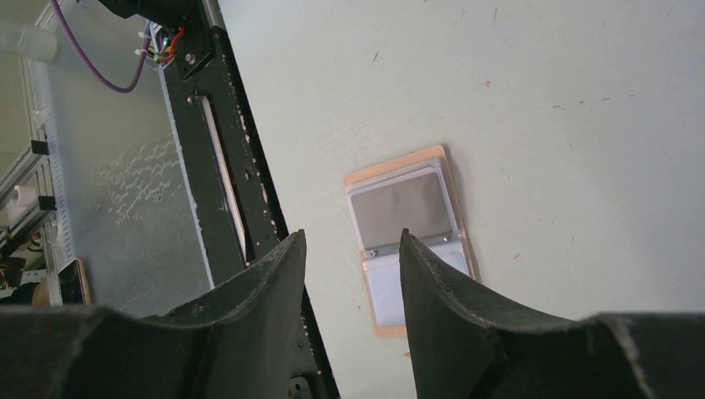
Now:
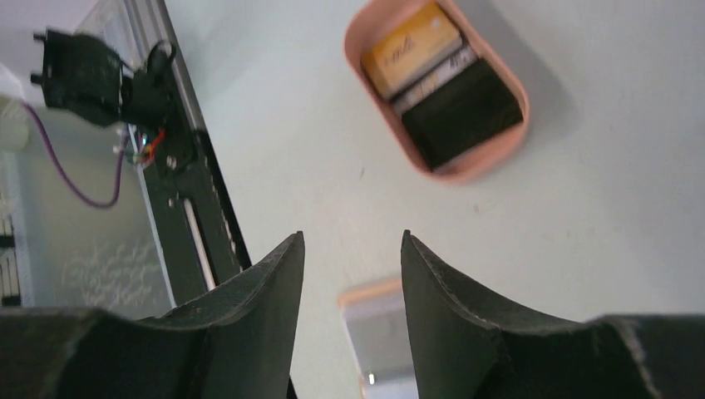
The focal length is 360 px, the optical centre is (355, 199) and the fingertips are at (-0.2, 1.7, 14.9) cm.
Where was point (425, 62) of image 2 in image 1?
out of view
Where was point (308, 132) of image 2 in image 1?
[324, 21]
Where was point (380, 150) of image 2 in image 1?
[393, 32]
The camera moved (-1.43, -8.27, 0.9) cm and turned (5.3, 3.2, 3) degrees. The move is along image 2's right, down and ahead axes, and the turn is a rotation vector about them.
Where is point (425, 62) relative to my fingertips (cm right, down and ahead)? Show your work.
In image 1: out of view, so can't triangulate
Depth by eye: about 32.4 cm
Right of the camera = (x - centre x) * depth / focal length = (425 - 355) * 32.4 / 360 = 6.3 cm
Down from the camera = (y - centre y) * depth / focal length = (62 - 199) * 32.4 / 360 = -12.3 cm
Offset = (right, down, depth) - fingertips = (6.3, -12.3, 32.4) - (-0.2, 1.7, 14.9) = (6.5, -14.0, 17.5) cm
Would the fingertips close on that exact spot? no
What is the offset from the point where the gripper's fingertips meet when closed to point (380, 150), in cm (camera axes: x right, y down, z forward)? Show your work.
In image 1: (393, 32)
Lens distortion: small
Corrected for the turn = (393, 32) rotated by (-5.3, -3.2, -3) degrees = (364, 70)
Shift in y = 70 - 150 = -80 px
Pixels from centre = 70 - 199 = -129 px
Depth = (focal length * move down - pixels from centre * move ahead) / shift = (360 * (-8.27) - (-129) * 0.9) / (-80) = (-2977.2 - (-116.1)) / (-80) = -2861.1 / (-80) = 35.8 cm
Right of the camera = (x - centre x) * depth / focal length = (380 - 355) * 35.8 / 360 = 2.5 cm
Down from the camera = (y - centre y) * depth / focal length = (150 - 199) * 35.8 / 360 = -4.9 cm
Offset = (right, down, depth) - fingertips = (2.5, -4.9, 35.8) - (-0.2, 1.7, 14.9) = (2.7, -6.6, 20.9) cm
Would the fingertips close on that exact spot? no
